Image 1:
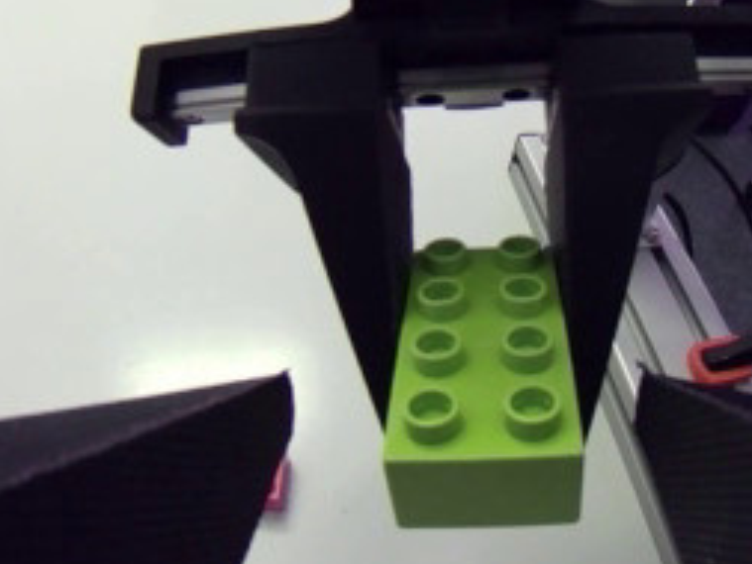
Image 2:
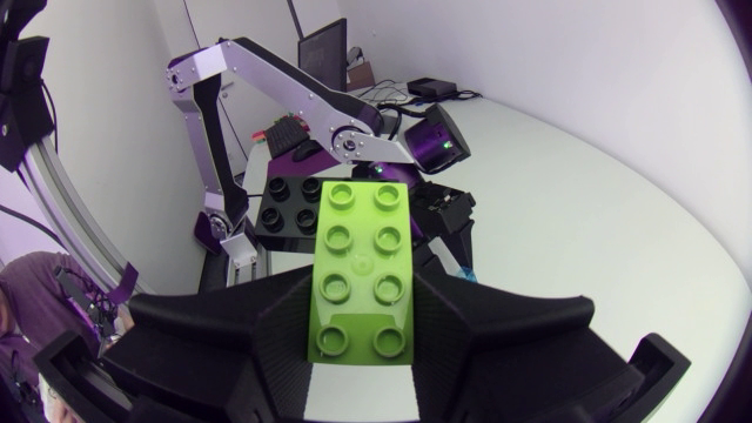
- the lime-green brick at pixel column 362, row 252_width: 3.4 centimeters
